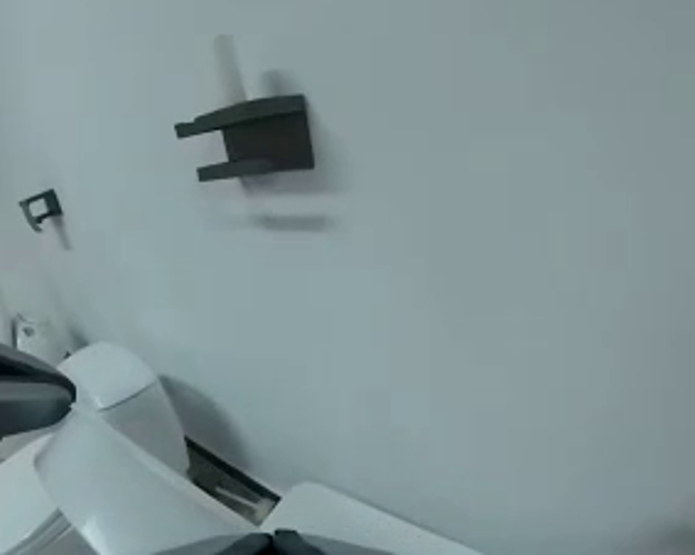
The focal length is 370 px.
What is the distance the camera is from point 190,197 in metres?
0.683

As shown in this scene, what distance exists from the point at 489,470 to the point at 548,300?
301 mm

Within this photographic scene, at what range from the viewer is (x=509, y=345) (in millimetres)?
455

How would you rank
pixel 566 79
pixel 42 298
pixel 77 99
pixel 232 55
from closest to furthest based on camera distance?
1. pixel 566 79
2. pixel 232 55
3. pixel 77 99
4. pixel 42 298

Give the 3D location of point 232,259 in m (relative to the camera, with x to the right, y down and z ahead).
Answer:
(-0.217, -0.039, 0.688)

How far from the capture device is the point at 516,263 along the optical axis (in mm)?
418

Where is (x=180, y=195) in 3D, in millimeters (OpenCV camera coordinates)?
(-325, -175, 697)

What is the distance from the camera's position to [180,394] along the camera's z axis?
3.664 ft

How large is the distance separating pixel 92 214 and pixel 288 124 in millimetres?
830

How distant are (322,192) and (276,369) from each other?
0.398 m

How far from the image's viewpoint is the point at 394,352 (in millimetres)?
559

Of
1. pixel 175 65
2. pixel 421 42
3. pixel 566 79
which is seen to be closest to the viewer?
pixel 566 79

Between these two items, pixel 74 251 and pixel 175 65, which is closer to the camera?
pixel 175 65

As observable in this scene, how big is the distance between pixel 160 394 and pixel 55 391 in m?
0.728

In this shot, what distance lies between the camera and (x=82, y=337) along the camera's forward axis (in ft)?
5.396

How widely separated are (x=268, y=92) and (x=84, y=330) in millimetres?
1666

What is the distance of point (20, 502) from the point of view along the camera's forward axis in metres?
0.568

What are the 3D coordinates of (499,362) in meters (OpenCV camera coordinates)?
(0.201, 0.104, 0.471)

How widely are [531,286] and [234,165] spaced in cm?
39.1

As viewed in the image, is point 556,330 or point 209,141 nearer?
point 556,330

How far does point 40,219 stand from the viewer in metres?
1.092

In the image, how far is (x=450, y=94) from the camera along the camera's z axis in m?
0.389
